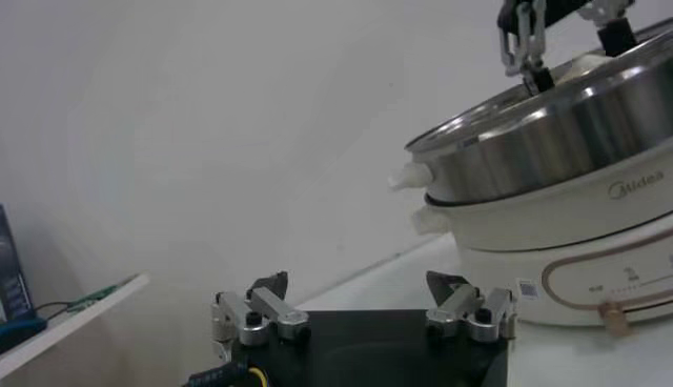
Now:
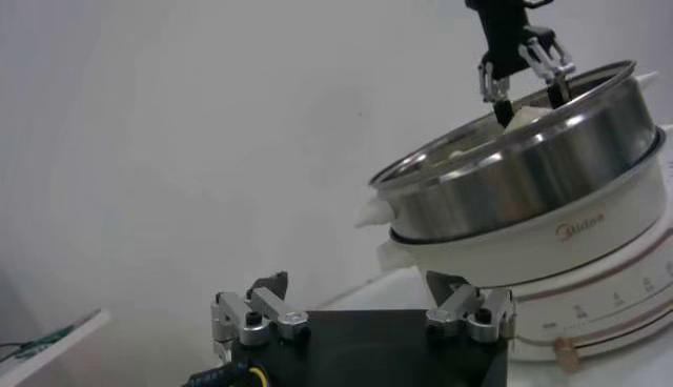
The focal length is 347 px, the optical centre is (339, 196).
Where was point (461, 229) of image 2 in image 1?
[500, 190]
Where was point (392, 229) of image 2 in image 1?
[427, 194]
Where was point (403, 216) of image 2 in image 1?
[440, 177]
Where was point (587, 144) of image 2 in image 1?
[645, 97]
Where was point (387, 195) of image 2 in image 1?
[423, 157]
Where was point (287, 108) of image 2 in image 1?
[316, 81]
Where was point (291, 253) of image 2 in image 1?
[321, 227]
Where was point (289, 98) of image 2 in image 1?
[318, 70]
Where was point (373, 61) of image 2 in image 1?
[404, 29]
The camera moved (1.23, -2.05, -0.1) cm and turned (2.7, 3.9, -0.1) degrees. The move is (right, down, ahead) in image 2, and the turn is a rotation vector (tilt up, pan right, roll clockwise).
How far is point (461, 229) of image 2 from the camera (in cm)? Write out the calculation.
Same point in image 1: (500, 190)
Lens distortion: small
Without the rotation = (500, 190) rotated by (-2.7, -3.9, 0.1) degrees = (472, 207)
Disparity in y = 207 - 229 = -22 px
Pixels from centre = 207 - 196 = 11 px
Depth = (focal length · move down - pixels from centre · move ahead) / disparity = (347 · (-2.05) - 11 · (-0.1)) / (-22) = (-711.35 - (-1.1)) / (-22) = -710.25 / (-22) = 32.3 cm
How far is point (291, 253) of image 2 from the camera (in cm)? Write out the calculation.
Same point in image 1: (321, 227)
Lens distortion: small
Without the rotation = (321, 227) rotated by (-2.7, -3.9, 0.1) degrees = (297, 244)
Disparity in y = 244 - 253 = -9 px, too small to triangulate
Depth by eye ≈ 71.7 cm
